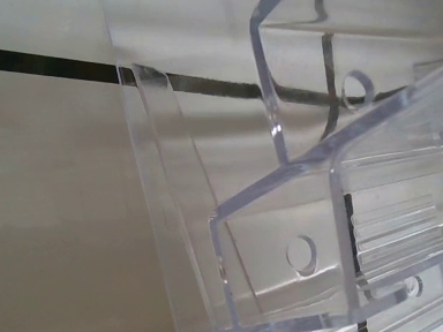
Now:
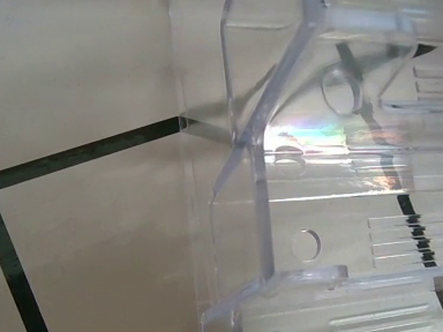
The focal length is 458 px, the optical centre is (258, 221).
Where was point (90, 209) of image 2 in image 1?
[45, 130]
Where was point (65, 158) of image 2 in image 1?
[34, 63]
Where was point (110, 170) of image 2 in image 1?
[82, 96]
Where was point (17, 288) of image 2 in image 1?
out of view
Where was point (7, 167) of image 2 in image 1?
out of view
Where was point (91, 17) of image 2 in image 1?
out of view
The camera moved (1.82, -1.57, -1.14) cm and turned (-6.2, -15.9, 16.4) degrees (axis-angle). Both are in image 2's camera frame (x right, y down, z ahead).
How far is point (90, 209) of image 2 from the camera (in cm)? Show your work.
Match in image 1: (45, 130)
Lens distortion: small
With the camera's turn undone = (45, 130) rotated by (6.2, 15.9, -16.4) degrees = (159, 131)
Shift in y = 131 − 209 = -78 px
Pixels from centre = 131 − 221 = -90 px
Depth = (focal length × move down − pixels from centre × move ahead) / shift = (458 × (-1.57) − (-90) × (-1.14)) / (-78) = (-719.06 − 102.6) / (-78) = -821.66 / (-78) = 10.5 cm
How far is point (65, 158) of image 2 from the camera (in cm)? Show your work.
Match in image 1: (34, 63)
Lens distortion: small
With the camera's turn undone = (34, 63) rotated by (6.2, 15.9, -16.4) degrees = (131, 74)
Shift in y = 74 − 158 = -84 px
Pixels from centre = 74 − 221 = -147 px
Depth = (focal length × move down − pixels from centre × move ahead) / shift = (458 × (-1.57) − (-147) × (-1.14)) / (-84) = (-719.06 − 167.58) / (-84) = -886.64 / (-84) = 10.6 cm
